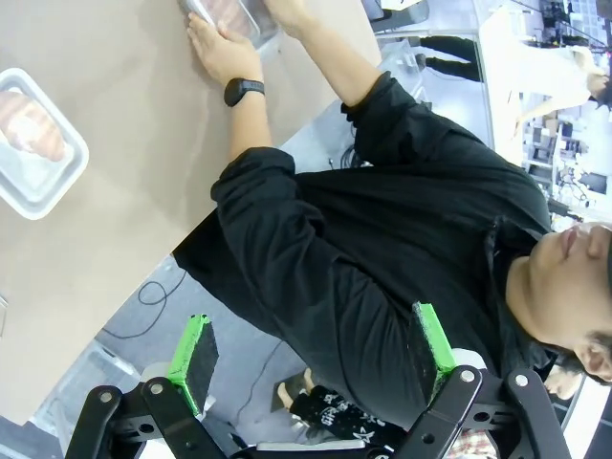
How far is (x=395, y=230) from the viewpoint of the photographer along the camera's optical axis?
494 millimetres

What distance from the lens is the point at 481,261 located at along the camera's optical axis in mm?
427

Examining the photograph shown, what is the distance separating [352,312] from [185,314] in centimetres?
138.4

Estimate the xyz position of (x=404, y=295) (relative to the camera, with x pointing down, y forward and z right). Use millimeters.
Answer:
(74, 440, 129)

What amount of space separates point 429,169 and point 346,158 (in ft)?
5.457

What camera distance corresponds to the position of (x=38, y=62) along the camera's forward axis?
0.344m

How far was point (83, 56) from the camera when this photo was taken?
0.391 meters

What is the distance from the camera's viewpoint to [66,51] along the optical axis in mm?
368

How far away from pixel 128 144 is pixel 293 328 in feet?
1.227

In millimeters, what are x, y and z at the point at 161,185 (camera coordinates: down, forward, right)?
(-87, 543, -241)

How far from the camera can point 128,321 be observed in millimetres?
1416

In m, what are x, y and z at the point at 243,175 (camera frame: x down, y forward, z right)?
(-0.083, 0.453, -0.083)

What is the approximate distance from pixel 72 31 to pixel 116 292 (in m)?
0.430

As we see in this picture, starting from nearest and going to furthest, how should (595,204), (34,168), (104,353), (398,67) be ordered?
1. (34,168)
2. (104,353)
3. (398,67)
4. (595,204)

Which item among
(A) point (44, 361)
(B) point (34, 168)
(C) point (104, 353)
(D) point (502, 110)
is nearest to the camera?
(B) point (34, 168)

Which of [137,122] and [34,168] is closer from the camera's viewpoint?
[34,168]

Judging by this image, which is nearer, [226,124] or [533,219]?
[533,219]

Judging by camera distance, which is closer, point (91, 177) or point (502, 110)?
point (91, 177)

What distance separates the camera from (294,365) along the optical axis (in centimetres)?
229.1

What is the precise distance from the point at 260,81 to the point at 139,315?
1319 millimetres

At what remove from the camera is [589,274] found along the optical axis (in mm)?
278

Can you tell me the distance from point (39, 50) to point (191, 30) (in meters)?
0.254

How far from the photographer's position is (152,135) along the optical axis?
0.508 metres
